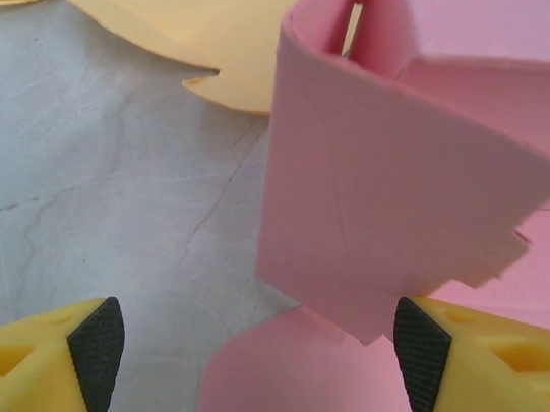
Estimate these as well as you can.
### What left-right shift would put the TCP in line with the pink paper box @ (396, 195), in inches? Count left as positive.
-1.0

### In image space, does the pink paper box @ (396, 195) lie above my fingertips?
yes

